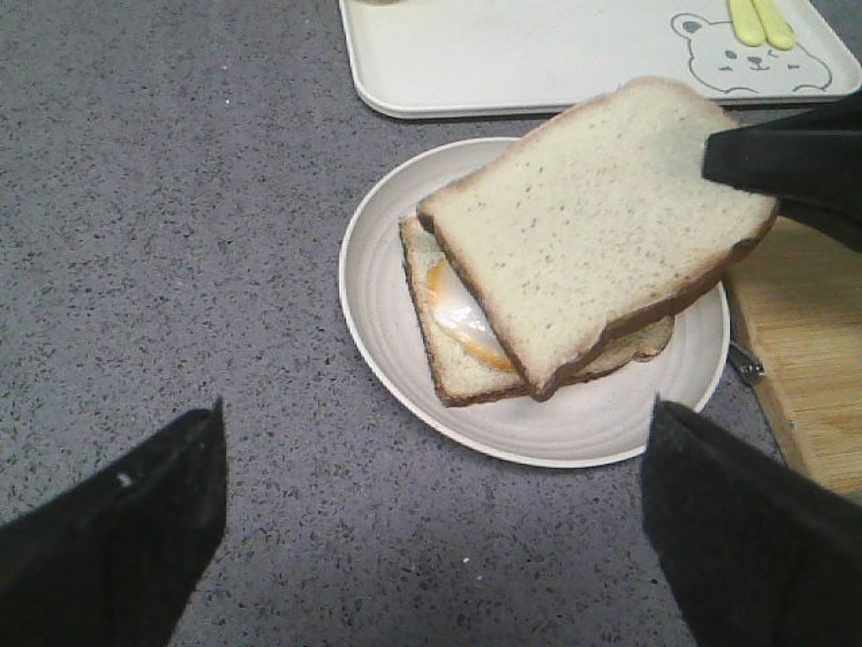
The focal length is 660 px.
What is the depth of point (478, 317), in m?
0.316
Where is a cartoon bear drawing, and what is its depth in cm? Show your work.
Pixel: (729, 66)
Edge pixels: (689, 45), (824, 88)
Apparent size = √((824 − 689)² + (88 − 45)²) = 142 px
Actual size ≈ 10.1 cm
Distance from the camera = focal length × actual size / apparent size = 660 × 10.1 / 142 = 46.9 cm
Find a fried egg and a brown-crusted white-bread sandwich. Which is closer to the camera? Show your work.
Fried egg: at (459, 316), depth ≈ 31.7 cm
Brown-crusted white-bread sandwich: at (590, 232), depth ≈ 28.8 cm
Depths: 28.8 < 31.7
Closer to the camera: brown-crusted white-bread sandwich
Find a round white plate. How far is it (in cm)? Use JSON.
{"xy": [594, 423], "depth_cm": 31.6}
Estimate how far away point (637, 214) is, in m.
0.284
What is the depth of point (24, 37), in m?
0.425
